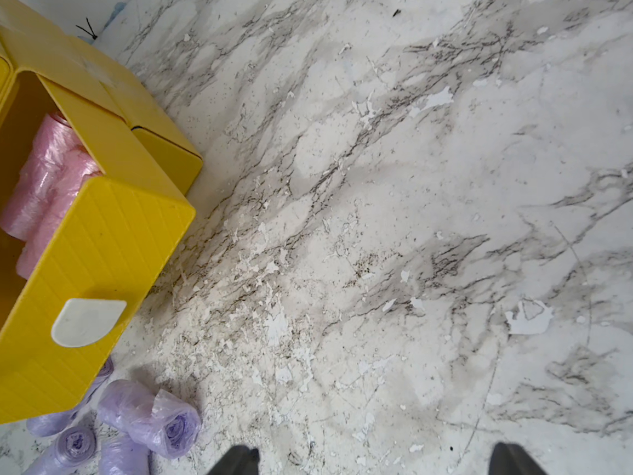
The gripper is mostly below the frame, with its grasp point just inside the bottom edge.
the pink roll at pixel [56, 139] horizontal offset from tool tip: 23.8 centimetres to the left
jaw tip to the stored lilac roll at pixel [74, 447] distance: 41.2 centimetres
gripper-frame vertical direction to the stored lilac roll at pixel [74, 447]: down
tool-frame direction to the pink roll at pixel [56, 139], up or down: up
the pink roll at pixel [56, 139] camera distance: 28.1 centimetres
